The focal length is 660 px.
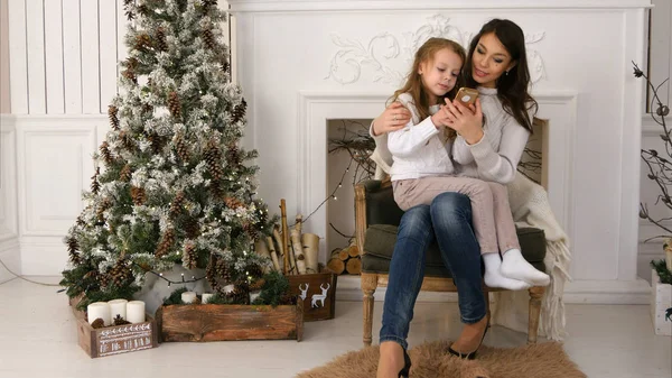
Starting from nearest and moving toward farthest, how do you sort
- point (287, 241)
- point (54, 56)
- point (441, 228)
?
point (441, 228) → point (287, 241) → point (54, 56)

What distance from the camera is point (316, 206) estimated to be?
3383 mm

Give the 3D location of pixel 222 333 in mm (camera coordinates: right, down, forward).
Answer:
(-450, 572, 2629)

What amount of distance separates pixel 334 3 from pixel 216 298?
61.0 inches

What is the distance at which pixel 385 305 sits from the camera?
2.12 m

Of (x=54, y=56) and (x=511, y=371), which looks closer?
(x=511, y=371)

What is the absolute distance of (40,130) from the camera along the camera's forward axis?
3.81 metres

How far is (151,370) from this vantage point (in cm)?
230

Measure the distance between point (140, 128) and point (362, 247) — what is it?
42.1 inches

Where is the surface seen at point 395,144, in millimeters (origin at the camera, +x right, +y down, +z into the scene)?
(214, -160, 2377)

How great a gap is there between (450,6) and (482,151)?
1.17 meters

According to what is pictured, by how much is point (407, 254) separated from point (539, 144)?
186 centimetres

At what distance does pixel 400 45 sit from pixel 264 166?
908mm

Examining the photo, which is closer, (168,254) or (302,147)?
(168,254)

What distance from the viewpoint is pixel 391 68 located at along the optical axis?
3.30 metres

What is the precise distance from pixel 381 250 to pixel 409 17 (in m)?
1.39

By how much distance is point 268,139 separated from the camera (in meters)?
3.37

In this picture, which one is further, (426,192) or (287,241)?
(287,241)

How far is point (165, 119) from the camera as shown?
279cm

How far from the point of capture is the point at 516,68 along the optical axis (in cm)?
255

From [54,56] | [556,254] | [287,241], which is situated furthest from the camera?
[54,56]

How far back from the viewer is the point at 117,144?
2803 mm

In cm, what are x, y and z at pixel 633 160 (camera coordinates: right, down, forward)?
(145, -14, 324)
